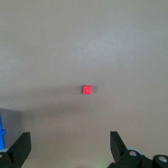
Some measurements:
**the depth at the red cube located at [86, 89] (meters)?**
0.611 m.

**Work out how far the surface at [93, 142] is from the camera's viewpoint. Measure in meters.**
0.681 m.

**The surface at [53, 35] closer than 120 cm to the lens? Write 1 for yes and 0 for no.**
1

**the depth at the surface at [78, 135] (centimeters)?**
67.6 cm.

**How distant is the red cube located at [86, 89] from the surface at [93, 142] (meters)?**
0.281 m.

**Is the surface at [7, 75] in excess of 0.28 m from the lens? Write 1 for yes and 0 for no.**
1

